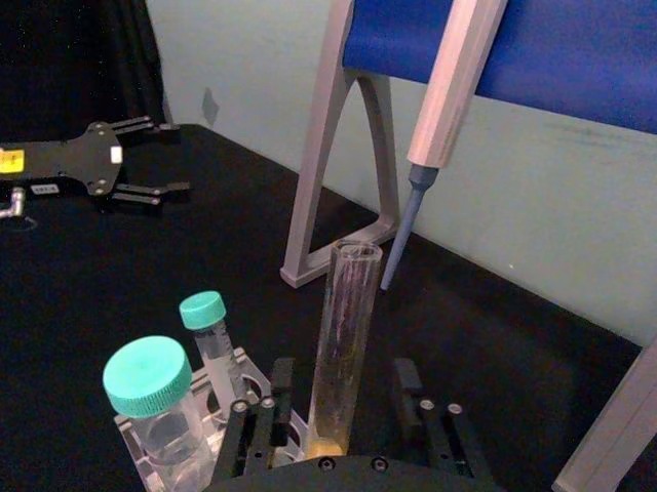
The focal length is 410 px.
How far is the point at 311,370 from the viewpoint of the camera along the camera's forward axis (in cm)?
32.5

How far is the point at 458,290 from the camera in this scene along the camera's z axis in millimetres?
406

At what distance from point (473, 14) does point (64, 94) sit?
0.916 meters

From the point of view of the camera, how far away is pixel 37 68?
0.799 metres

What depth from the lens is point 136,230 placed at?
500mm

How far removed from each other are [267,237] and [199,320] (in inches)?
11.53

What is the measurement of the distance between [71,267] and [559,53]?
1.566ft

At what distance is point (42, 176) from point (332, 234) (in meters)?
0.296

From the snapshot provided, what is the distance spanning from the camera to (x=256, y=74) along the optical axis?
63.4cm

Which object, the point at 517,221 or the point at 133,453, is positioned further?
the point at 517,221

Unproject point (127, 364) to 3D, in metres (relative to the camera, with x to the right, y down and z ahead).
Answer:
(-0.084, 0.050, 0.171)

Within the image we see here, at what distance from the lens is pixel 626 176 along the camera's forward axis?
0.312m

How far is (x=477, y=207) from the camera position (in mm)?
422

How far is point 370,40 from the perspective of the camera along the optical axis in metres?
0.299

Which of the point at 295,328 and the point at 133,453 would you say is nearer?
the point at 133,453

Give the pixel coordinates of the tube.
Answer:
[345,328]

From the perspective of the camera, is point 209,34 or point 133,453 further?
point 209,34

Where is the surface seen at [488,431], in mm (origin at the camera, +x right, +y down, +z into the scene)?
(114, 130, 281)
